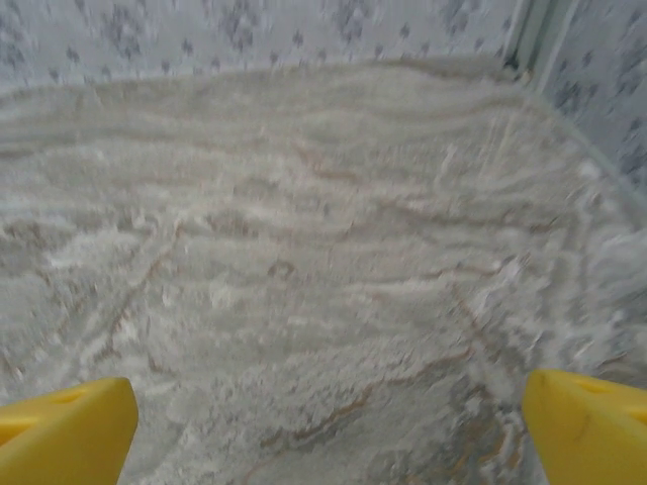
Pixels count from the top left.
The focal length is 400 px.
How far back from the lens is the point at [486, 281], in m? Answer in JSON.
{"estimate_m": 0.220}
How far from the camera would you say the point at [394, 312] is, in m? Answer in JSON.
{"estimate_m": 0.208}
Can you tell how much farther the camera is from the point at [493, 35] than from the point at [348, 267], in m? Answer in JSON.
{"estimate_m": 0.212}
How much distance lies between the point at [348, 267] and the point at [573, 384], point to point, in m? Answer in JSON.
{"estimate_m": 0.155}
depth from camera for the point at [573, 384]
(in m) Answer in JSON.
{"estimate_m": 0.080}
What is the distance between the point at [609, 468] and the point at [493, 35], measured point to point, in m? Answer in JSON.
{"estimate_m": 0.483}
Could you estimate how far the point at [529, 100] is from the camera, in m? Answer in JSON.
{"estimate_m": 0.350}
